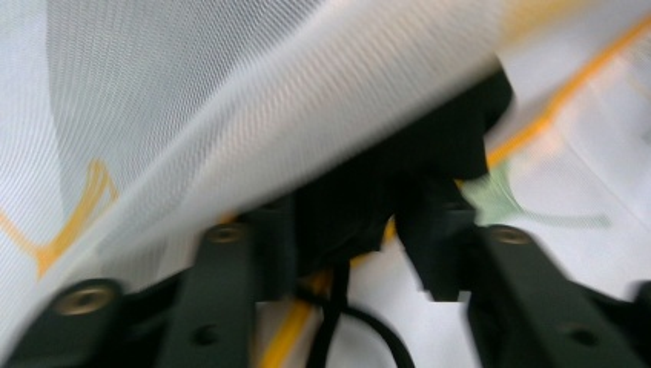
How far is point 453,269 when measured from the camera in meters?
0.073

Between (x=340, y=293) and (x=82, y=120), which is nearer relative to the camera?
(x=340, y=293)

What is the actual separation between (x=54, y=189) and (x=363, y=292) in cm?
13.1

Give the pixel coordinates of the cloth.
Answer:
(191,100)

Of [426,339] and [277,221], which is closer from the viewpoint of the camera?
[277,221]

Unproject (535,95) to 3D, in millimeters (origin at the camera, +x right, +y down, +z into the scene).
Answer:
(102, -43, 162)

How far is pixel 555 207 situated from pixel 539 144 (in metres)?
0.030

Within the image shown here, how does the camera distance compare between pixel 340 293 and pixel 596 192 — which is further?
pixel 596 192

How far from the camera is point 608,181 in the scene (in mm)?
149

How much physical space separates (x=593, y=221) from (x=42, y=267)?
22.5 centimetres

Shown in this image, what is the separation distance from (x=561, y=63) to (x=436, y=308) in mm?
139

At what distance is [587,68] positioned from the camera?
16.6cm

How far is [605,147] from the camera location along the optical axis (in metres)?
0.153

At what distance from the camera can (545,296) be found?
0.171 ft

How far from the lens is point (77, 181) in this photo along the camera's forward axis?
0.135m

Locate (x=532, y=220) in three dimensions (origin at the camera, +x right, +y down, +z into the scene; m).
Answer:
(0.089, 0.015, 0.142)

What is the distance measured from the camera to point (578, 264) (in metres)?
0.138

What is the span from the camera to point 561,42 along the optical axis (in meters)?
0.171
